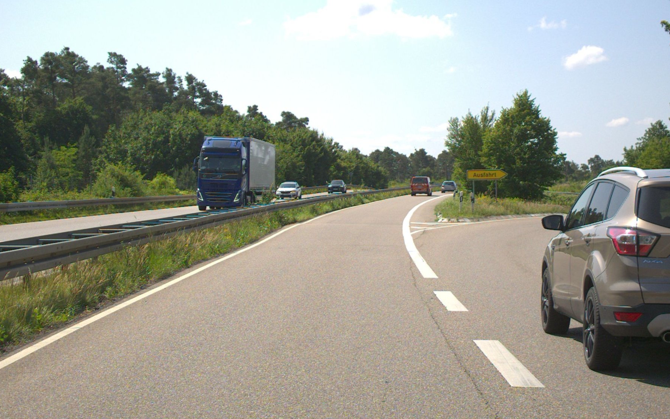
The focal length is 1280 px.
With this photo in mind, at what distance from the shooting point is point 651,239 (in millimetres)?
9344

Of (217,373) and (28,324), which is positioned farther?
(28,324)

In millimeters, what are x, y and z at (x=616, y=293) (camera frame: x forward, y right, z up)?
(10073, 2216, -651)

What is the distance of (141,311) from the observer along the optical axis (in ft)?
51.0

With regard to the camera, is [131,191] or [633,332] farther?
[131,191]

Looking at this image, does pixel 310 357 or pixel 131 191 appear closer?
pixel 310 357

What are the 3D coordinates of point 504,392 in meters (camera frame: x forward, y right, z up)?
(9.61, 1.27, -1.36)

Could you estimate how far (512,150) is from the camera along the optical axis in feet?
242

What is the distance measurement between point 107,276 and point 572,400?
934cm

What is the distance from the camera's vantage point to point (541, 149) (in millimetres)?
72707

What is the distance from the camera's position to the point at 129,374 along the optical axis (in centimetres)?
1047

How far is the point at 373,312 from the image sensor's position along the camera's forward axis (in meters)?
15.5

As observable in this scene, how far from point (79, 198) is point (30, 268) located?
43484 mm

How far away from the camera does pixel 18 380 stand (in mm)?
10068

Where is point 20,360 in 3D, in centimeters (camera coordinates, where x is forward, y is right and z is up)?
(1120, -275, -131)

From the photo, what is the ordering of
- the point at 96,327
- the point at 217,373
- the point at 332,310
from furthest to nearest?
the point at 332,310
the point at 96,327
the point at 217,373

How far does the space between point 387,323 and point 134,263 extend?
5640 mm

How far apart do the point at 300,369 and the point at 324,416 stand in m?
2.14

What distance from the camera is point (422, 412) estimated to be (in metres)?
8.75

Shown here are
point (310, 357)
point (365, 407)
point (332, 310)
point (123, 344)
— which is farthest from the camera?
point (332, 310)

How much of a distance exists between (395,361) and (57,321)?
14.0ft

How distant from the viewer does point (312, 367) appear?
10812mm

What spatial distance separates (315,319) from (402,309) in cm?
164
